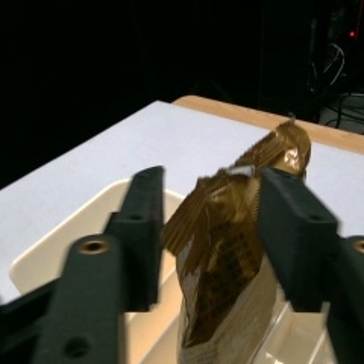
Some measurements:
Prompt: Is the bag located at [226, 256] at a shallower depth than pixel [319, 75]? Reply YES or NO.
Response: YES

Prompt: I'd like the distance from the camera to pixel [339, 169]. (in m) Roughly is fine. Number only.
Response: 0.39

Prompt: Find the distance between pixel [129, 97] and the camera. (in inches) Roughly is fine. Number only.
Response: 53

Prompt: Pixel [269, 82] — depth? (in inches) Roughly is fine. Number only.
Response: 57

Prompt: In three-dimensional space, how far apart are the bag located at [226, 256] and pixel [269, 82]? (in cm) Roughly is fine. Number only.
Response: 148

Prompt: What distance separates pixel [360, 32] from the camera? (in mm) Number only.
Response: 1661

